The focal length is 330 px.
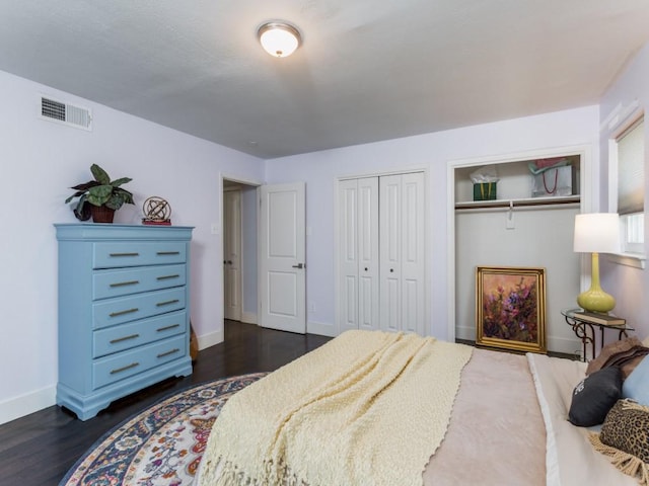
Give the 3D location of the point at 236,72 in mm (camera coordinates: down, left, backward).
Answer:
(-1198, 615, -2297)

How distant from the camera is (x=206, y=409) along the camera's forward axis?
7.80ft

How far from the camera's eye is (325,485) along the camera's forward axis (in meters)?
1.04

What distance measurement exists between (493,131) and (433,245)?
133 cm

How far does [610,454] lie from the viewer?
3.30 feet

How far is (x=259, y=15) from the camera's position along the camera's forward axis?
1732mm

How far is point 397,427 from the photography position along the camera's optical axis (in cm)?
118

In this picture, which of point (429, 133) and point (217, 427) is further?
point (429, 133)

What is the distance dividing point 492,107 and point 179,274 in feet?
10.7

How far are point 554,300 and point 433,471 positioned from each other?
11.5 feet

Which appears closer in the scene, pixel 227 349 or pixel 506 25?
pixel 506 25

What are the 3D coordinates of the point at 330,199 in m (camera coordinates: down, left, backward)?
(-0.57, -0.07, -4.32)

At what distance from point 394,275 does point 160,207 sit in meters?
2.66

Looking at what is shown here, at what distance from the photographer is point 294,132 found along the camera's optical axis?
3578 millimetres

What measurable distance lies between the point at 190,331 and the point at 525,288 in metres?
3.62

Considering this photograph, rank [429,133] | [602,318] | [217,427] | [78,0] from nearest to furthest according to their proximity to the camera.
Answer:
[217,427]
[78,0]
[602,318]
[429,133]

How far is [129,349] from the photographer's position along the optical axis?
261 centimetres

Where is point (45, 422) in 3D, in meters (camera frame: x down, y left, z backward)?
(1.25, 1.94, -2.27)

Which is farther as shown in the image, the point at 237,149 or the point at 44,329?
the point at 237,149

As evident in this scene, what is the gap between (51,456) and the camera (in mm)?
1918

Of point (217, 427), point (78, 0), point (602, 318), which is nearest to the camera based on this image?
point (217, 427)

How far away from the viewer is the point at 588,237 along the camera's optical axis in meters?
2.40

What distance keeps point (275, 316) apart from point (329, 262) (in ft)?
3.73
